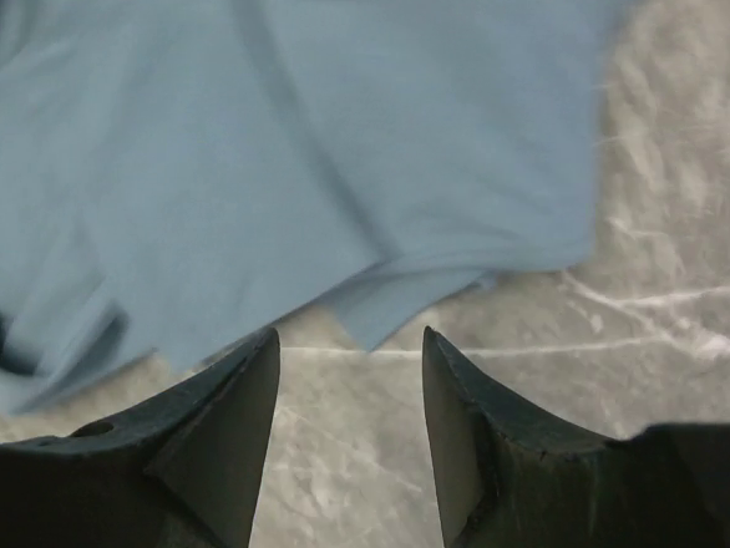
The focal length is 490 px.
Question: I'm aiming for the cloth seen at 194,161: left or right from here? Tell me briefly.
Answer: To bring the tool in line with the cloth seen at 194,161, nudge it left.

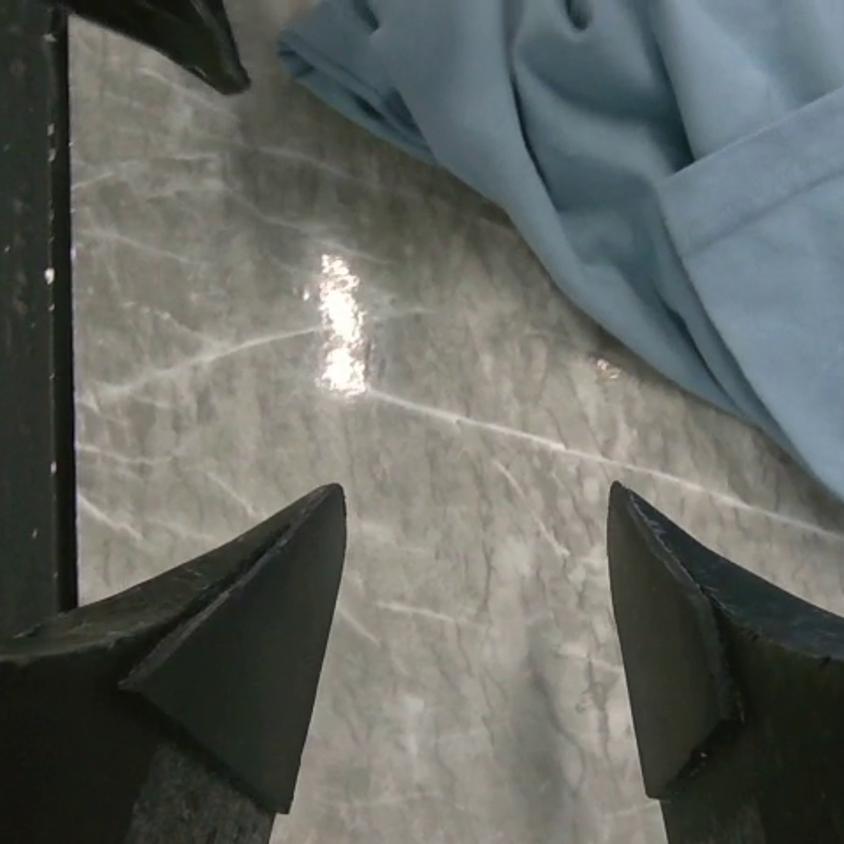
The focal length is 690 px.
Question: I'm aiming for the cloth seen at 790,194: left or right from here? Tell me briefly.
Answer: To bring the tool in line with the cloth seen at 790,194, nudge it right.

